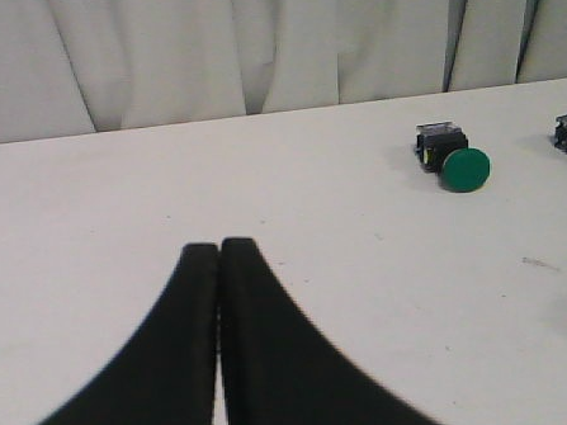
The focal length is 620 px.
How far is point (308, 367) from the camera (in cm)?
7.6
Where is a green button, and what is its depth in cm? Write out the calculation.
Position in the image: (467, 165)
Opposite edges: (442, 170), (490, 170)
Size in pixels = 490 - 442 = 48 px
Physical size ≈ 3.7 cm
Distance from the camera = focal length × physical size / size in pixels = 620 × 3.7 / 48 = 47.8 cm
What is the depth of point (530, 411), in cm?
32.1
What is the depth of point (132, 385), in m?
0.073
